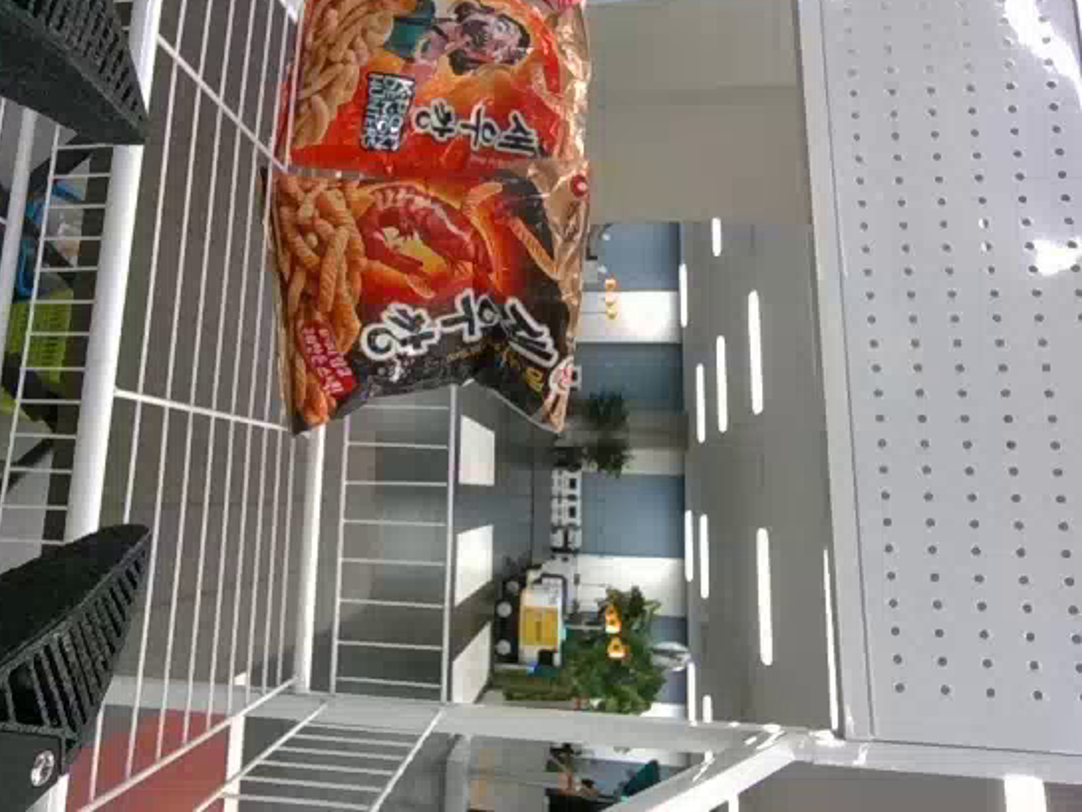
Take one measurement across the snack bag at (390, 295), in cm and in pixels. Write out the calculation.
Physical span ≈ 18.2 cm
Opposite edges: (280, 295), (578, 295)
Span in pixels = 578 - 280 = 298 px
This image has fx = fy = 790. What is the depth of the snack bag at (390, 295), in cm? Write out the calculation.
Depth = focal length × physical span / span in pixels = 790 × 18.2 / 298 = 48.2 cm
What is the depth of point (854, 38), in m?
0.54
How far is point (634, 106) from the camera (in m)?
1.65
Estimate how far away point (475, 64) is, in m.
0.53
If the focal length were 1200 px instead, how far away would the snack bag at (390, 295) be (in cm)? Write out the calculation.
Depth = focal length × physical span / span in pixels = 1200 × 18.2 / 298 = 73.3 cm
